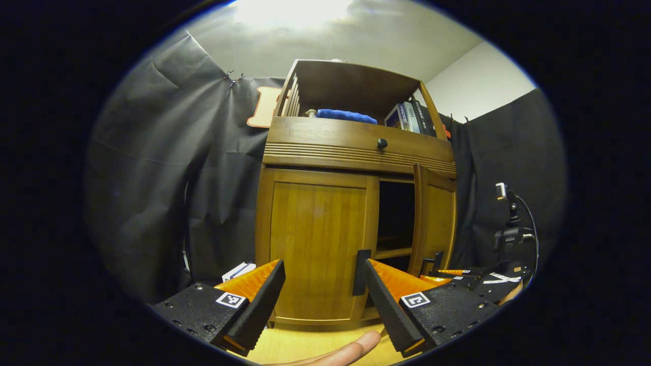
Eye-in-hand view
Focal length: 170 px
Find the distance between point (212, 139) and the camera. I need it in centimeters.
It's 58.4 centimeters away.
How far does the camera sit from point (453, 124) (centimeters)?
88.2 centimeters from the camera.
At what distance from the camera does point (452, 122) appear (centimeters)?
88.5 centimeters, roughly.
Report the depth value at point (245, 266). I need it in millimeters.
It's roughly 423 millimeters from the lens.
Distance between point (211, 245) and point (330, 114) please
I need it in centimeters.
Somewhere around 76.0 centimeters.
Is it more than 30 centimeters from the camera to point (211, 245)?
yes
